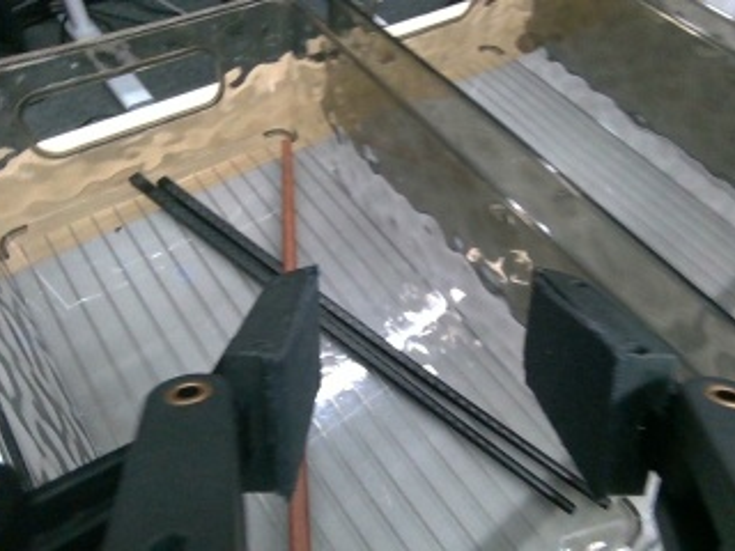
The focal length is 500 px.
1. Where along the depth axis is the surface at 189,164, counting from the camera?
~0.253 m
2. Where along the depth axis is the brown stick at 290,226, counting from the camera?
~0.241 m
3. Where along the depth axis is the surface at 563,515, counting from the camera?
~0.184 m
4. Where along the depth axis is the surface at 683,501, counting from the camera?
~0.064 m
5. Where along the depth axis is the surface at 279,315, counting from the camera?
~0.086 m
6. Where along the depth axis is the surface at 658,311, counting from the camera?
~0.167 m
